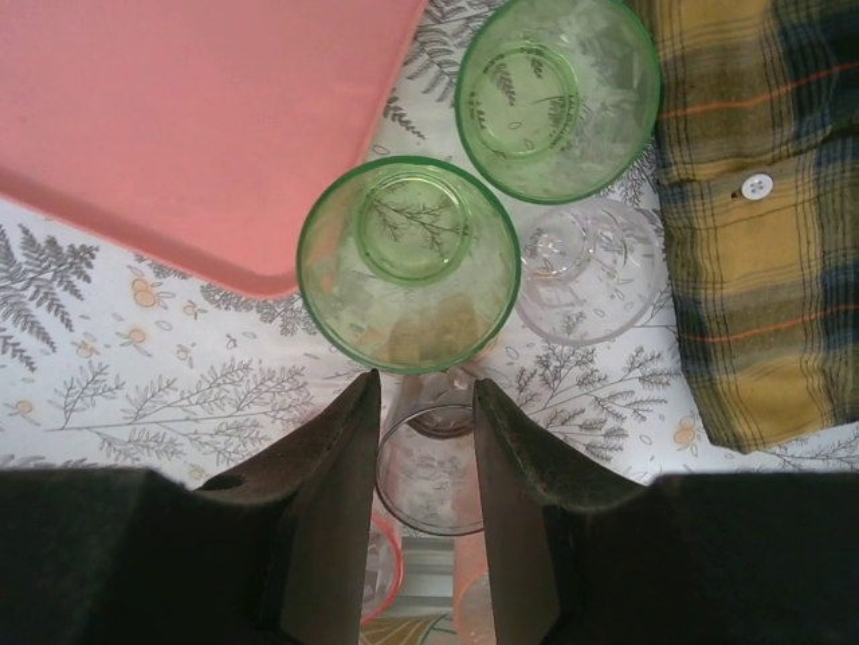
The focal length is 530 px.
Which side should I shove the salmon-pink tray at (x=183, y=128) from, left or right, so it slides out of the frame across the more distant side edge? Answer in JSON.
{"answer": "left"}
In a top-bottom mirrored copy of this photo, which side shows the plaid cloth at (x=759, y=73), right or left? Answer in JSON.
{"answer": "right"}
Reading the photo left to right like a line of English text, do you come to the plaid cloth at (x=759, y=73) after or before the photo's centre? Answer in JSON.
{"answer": "after"}
